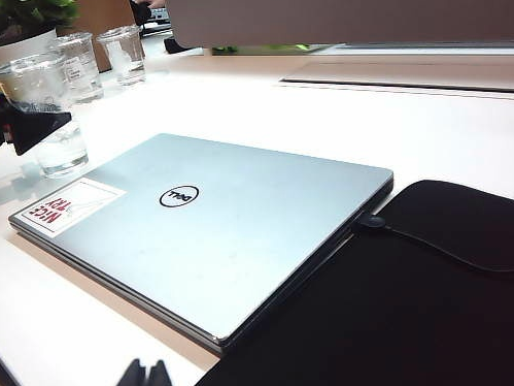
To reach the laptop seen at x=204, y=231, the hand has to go right.
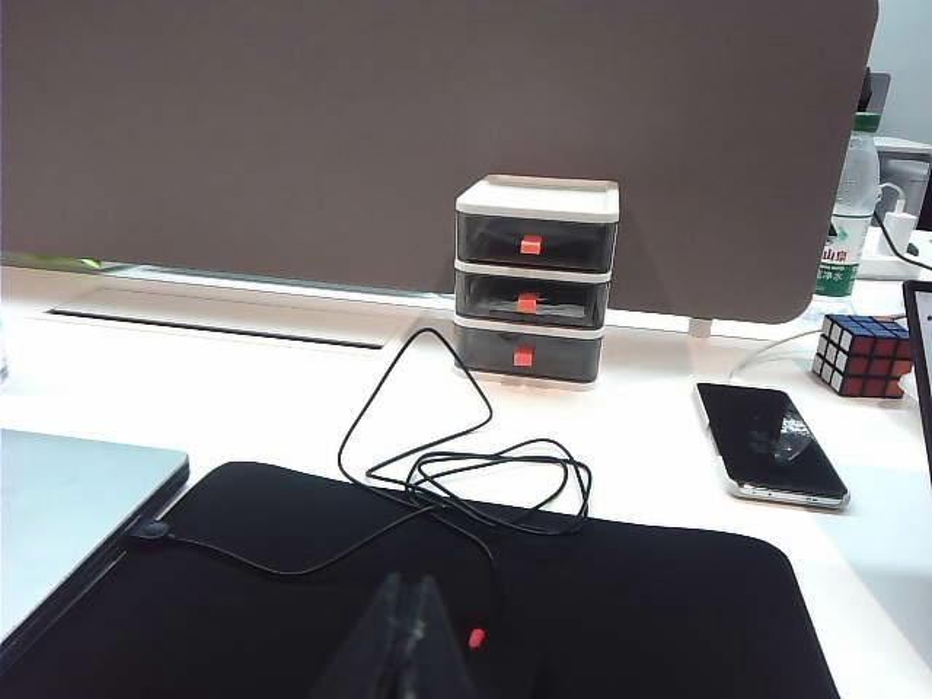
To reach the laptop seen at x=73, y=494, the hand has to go left.
